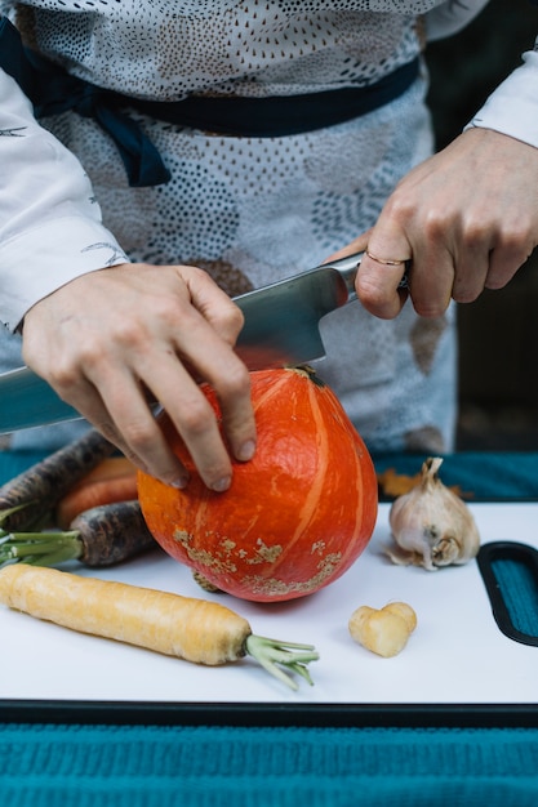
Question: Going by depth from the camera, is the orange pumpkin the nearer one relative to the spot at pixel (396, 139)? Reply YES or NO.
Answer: YES

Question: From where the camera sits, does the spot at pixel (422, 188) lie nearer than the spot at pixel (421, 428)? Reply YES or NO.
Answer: YES

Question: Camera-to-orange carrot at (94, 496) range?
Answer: 1061 millimetres

